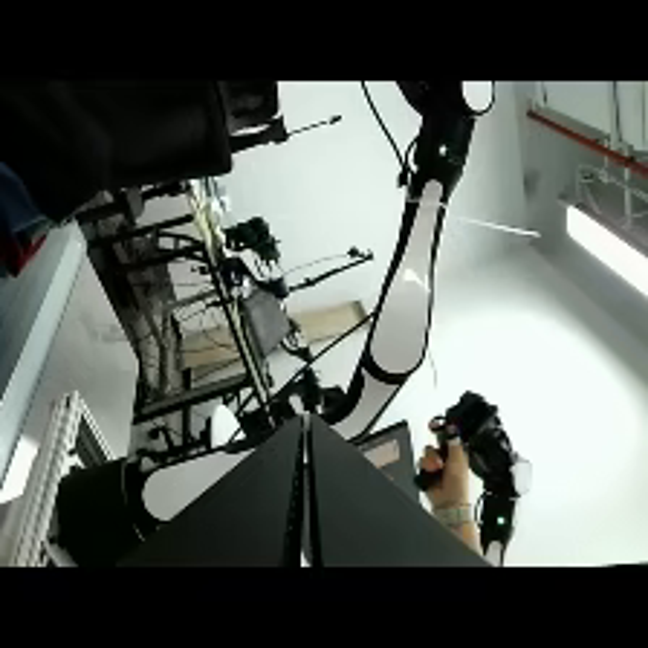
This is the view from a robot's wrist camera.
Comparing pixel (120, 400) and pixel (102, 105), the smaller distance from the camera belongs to pixel (120, 400).
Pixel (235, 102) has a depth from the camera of 5.6 feet.
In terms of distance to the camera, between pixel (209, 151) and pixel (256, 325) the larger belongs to pixel (256, 325).
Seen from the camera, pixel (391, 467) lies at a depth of 6.0 feet.
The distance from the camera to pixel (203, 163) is 5.6 feet.
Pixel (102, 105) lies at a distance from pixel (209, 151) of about 0.9 feet.
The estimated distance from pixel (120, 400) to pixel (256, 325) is 7.8 feet.
